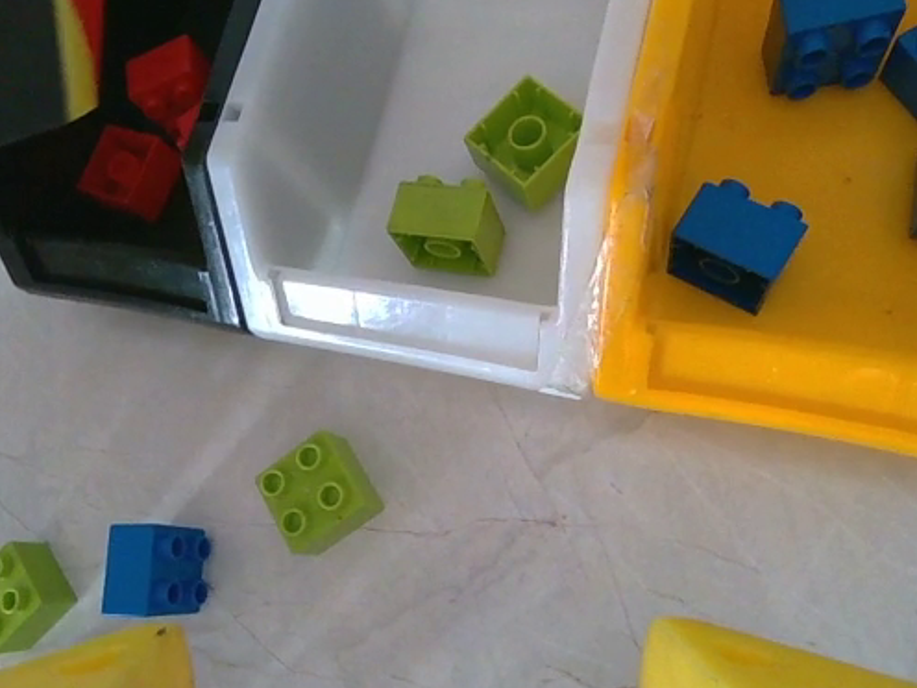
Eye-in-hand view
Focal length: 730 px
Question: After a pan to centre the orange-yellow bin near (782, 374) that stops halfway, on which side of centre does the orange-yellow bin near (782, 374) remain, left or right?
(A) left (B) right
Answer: (B) right

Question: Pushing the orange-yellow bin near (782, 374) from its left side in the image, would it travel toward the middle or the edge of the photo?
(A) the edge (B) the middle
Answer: (A) the edge

